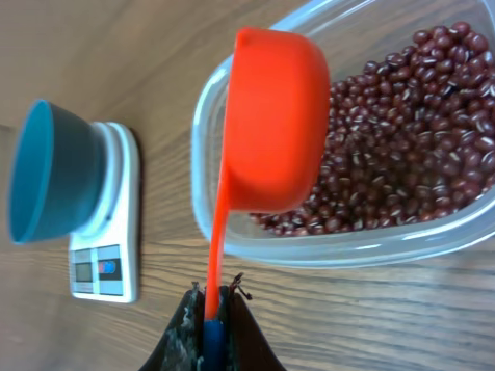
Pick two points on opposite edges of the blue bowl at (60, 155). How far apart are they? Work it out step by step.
True span: about 13.8 cm
Edge pixels: (45, 238), (70, 112)
Apparent span = sqrt((70 - 45)^2 + (238 - 112)^2) = 128 px
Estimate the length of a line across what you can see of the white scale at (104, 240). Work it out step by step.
True span: about 20.8 cm
Edge pixels: (103, 300), (105, 123)
Apparent span = sqrt((105 - 103)^2 + (300 - 123)^2) = 177 px
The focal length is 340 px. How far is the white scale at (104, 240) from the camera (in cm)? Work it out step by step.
Depth = focal length * true span / apparent span = 340 * 20.8 / 177 = 40.0 cm
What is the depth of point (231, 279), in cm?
26.9
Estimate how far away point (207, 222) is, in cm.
18.9
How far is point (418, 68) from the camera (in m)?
0.161
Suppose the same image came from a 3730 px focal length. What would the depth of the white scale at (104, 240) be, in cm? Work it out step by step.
Depth = focal length * true span / apparent span = 3730 * 20.8 / 177 = 438.3 cm
